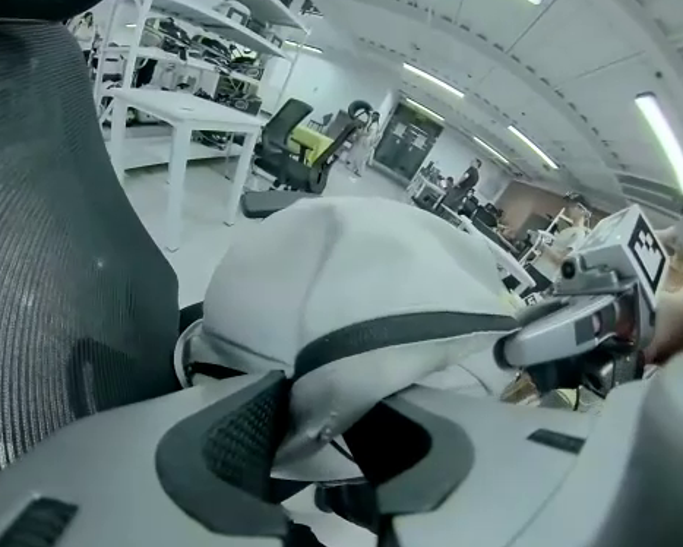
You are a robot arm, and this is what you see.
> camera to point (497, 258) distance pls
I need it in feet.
The depth at point (497, 258) is 5.1 feet.
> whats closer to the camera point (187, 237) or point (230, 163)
Between point (187, 237) and point (230, 163), the one closer to the camera is point (187, 237).
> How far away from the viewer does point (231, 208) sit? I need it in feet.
From the lens, point (231, 208) is about 4.6 feet away.
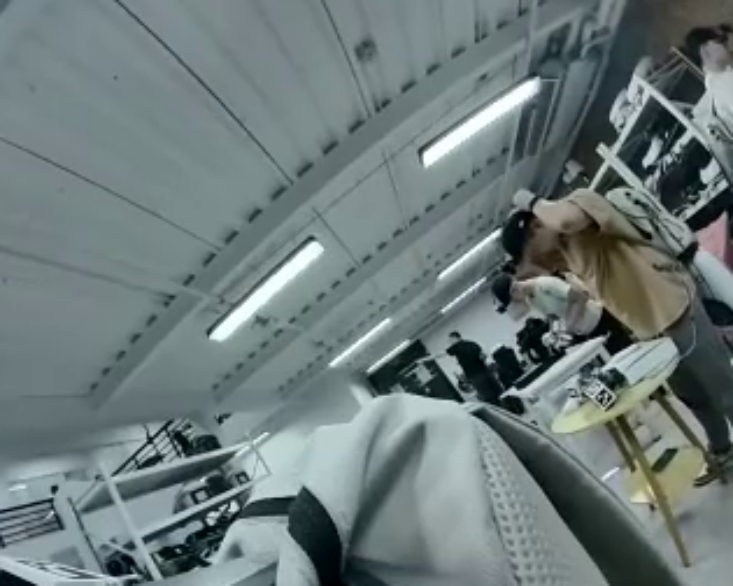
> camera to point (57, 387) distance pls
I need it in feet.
The depth at point (57, 387) is 7.5 feet.
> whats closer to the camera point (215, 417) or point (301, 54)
Between point (215, 417) and point (301, 54), the one closer to the camera is point (301, 54).
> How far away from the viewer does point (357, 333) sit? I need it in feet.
From the lens, point (357, 333) is about 17.6 feet away.
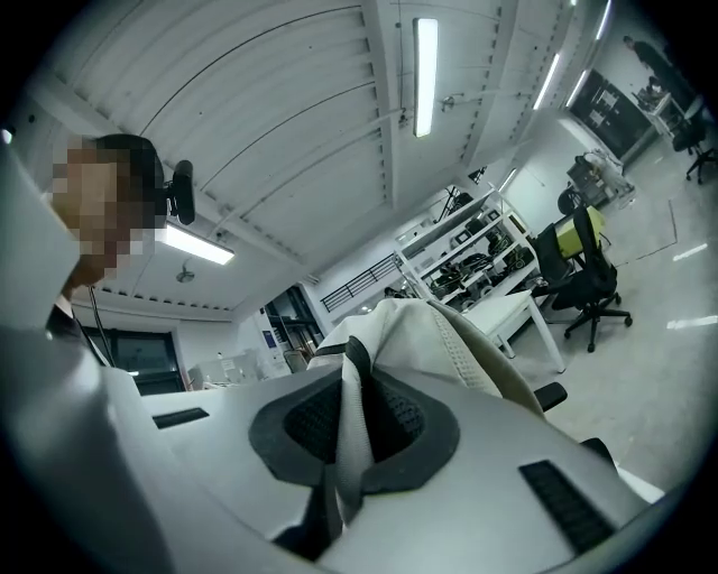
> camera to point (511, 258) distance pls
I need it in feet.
The depth at point (511, 258) is 7.6 feet.
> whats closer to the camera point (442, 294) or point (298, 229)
Between point (442, 294) and point (298, 229), the one closer to the camera is point (442, 294).
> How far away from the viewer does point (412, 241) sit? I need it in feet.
From the lens, point (412, 241) is about 7.2 feet away.
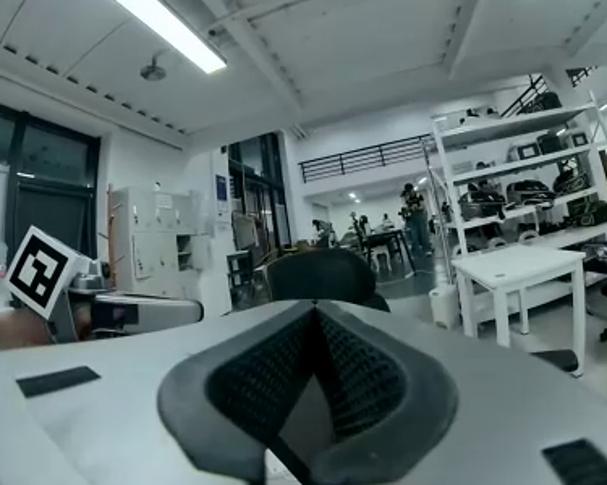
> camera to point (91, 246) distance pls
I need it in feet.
The depth at point (91, 246) is 8.0 feet.
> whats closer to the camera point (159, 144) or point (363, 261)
Between point (159, 144) and point (363, 261), the one closer to the camera is point (363, 261).
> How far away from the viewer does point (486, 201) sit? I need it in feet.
From the lens, point (486, 201) is about 6.2 feet away.
